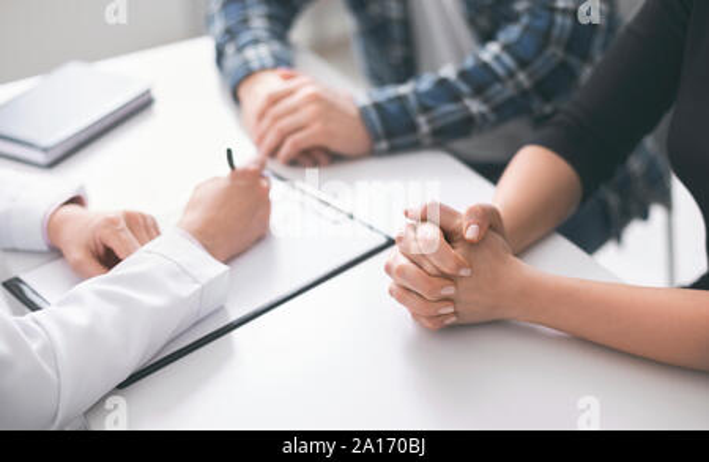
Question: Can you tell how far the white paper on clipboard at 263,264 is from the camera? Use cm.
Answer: About 96.1 centimetres from the camera.

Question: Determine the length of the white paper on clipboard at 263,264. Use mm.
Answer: close to 305 millimetres

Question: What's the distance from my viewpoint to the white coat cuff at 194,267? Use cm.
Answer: Roughly 90.7 centimetres.

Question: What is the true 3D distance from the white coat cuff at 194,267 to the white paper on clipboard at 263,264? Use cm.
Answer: It's about 7.6 centimetres.

